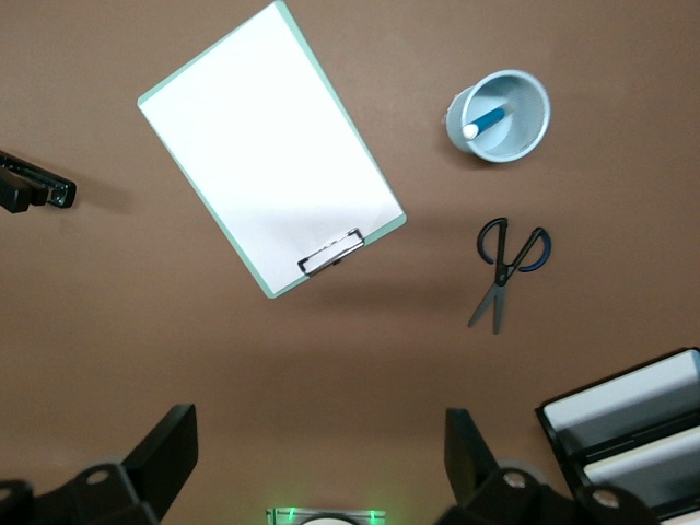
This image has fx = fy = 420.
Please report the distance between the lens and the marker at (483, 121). The marker at (483, 121) sits about 45 centimeters away.
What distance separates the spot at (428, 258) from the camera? 57 centimeters, roughly.
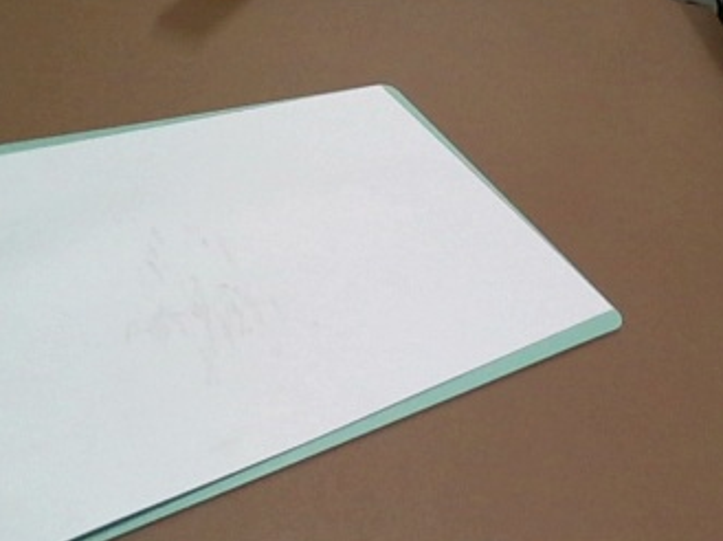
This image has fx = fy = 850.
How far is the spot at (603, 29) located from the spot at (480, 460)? They're about 44 centimeters apart.
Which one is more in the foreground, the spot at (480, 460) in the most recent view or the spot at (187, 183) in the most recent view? the spot at (480, 460) in the most recent view
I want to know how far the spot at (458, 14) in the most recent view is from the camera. 63 centimeters from the camera.
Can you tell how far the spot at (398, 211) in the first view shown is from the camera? The depth is 56 centimeters.
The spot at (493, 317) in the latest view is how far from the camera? It's about 40 centimeters away.
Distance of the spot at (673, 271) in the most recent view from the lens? Approximately 45 centimeters.
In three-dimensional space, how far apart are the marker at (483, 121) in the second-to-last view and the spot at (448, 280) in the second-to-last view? Estimated: 22 centimeters.
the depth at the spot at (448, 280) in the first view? 58 centimeters, roughly.
